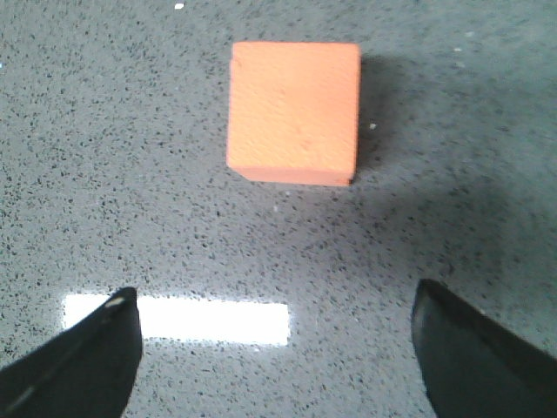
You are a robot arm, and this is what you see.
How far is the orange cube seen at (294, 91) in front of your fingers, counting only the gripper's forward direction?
It's 4 in.

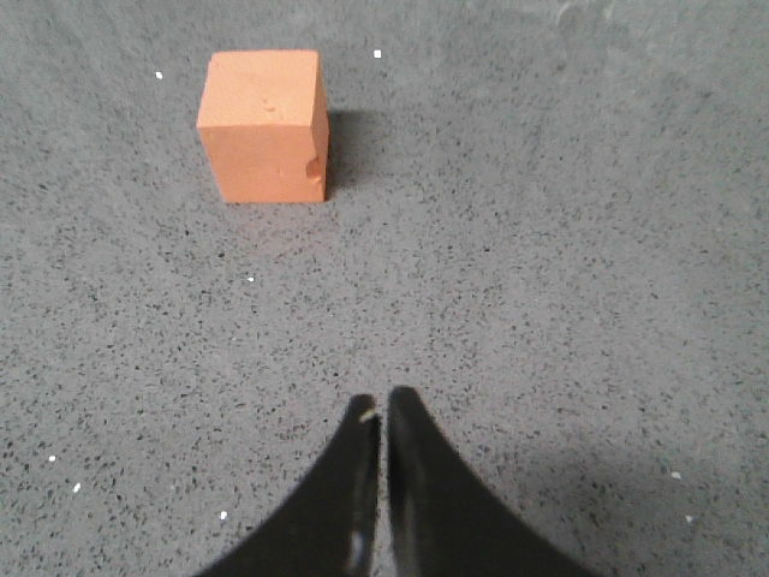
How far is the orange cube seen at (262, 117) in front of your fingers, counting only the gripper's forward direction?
It's 8 in.

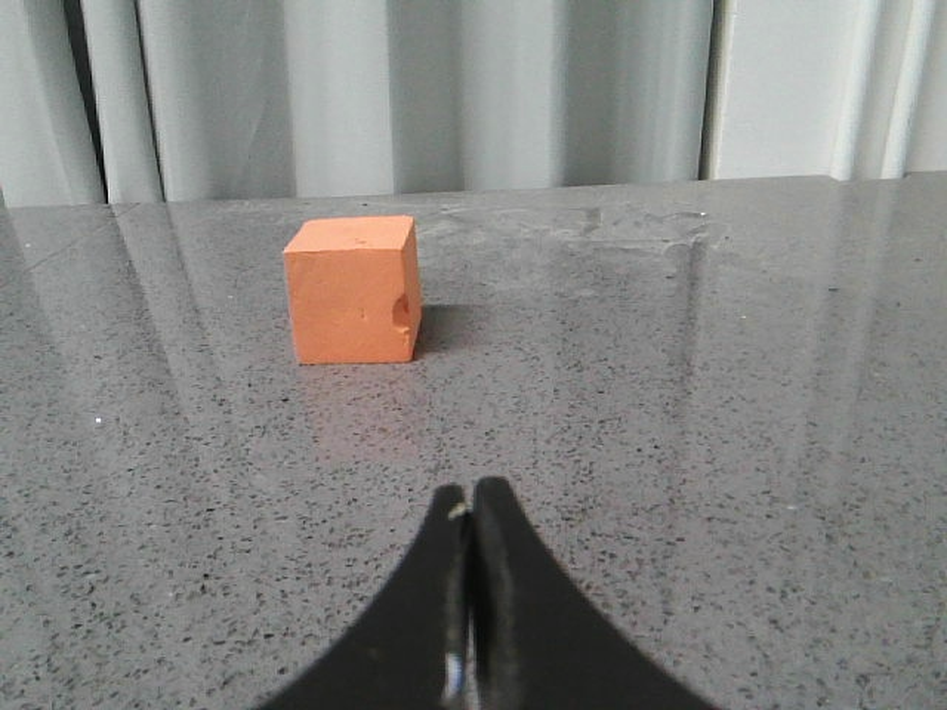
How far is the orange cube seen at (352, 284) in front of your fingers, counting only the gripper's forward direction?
It's 10 in.

